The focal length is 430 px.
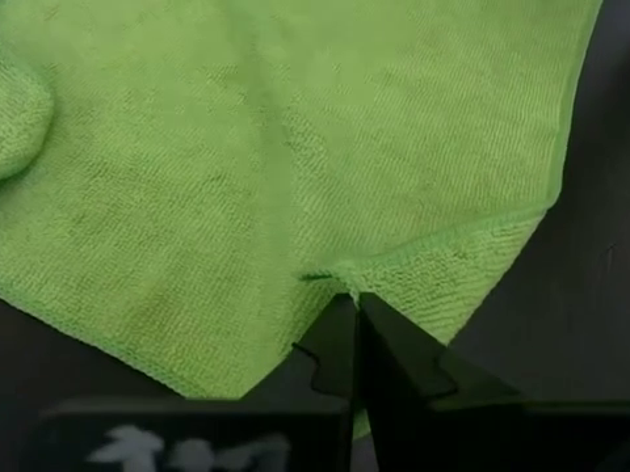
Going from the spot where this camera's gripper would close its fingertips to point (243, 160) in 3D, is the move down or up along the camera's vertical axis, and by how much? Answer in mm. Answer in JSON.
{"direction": "up", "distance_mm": 51}

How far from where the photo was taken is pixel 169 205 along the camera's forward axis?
16.8 cm

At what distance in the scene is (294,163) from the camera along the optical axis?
7.02 inches

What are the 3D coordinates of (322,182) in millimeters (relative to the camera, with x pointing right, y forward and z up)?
(3, 175, 22)

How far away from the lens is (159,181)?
17.1 cm

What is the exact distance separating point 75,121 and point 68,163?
0.021 metres

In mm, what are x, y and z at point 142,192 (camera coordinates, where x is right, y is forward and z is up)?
(-69, 168, 17)

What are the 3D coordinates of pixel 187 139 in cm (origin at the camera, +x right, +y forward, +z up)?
(-5.4, 18.0, 4.1)

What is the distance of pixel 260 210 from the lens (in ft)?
0.564

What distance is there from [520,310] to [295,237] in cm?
9.7

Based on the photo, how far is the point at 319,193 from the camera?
0.173 meters

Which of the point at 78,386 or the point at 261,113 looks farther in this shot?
the point at 261,113

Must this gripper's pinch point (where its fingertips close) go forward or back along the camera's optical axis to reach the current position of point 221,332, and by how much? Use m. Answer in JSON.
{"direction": "forward", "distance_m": 0.043}

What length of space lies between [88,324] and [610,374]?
0.196 metres

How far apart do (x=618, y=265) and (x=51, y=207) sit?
242 mm

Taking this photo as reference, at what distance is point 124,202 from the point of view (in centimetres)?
16.6

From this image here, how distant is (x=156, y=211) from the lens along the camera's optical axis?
16.6cm

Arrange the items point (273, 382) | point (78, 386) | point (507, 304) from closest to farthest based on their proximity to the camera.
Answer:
point (273, 382) < point (78, 386) < point (507, 304)

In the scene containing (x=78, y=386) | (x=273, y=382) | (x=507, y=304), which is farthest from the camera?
(x=507, y=304)

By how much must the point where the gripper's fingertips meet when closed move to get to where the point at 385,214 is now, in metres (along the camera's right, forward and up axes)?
(0.018, 0.064, 0.028)

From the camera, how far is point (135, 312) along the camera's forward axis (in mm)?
150

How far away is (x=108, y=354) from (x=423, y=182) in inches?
5.50

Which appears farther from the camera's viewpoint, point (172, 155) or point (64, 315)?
point (172, 155)

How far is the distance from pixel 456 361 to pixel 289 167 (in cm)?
12.4

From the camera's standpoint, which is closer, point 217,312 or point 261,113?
point 217,312

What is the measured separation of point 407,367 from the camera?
0.067 metres

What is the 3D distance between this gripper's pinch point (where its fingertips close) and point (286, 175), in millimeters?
84
